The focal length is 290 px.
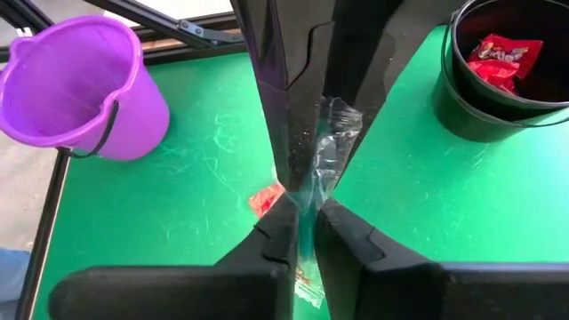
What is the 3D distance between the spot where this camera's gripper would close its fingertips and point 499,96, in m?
0.25

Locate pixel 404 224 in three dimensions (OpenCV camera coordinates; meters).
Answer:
(0.140, 0.076, 0.334)

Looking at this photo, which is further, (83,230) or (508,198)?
(83,230)

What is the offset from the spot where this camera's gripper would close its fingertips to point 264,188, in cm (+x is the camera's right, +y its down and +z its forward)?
(-3.4, 1.9, 26.3)

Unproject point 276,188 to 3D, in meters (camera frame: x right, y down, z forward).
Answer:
(-0.009, 0.037, 0.360)

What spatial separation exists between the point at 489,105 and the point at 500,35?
12.8 cm

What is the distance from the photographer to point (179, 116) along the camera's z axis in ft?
1.42

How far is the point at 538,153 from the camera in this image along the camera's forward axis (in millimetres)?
342

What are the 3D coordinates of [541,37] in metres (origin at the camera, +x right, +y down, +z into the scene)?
(0.289, -0.135, 0.319)

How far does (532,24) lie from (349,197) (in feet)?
0.92

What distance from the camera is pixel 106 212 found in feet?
1.28

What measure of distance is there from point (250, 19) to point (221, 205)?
315mm

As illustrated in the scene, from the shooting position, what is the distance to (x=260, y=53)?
0.281 ft

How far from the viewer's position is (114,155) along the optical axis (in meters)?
0.36

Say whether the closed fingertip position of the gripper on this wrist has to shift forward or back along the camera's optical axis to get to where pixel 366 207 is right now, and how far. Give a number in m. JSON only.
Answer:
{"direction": "forward", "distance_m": 0.237}

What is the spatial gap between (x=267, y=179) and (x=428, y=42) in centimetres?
30.8

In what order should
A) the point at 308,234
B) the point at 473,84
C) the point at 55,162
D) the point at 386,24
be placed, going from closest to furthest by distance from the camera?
the point at 386,24 → the point at 308,234 → the point at 473,84 → the point at 55,162

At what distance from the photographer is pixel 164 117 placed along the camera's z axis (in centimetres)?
39.8

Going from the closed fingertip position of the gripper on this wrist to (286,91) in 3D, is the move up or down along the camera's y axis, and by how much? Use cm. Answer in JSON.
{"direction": "up", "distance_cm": 3.6}

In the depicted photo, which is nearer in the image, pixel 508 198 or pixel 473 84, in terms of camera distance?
pixel 473 84

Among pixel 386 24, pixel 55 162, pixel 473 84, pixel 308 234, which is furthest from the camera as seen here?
pixel 55 162

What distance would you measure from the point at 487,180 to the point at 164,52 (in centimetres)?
49.5

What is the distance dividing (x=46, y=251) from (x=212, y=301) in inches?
18.61

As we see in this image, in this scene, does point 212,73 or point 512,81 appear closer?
point 512,81

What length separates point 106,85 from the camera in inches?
16.15

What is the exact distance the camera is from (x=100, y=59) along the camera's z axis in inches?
14.91

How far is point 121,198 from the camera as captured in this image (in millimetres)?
394
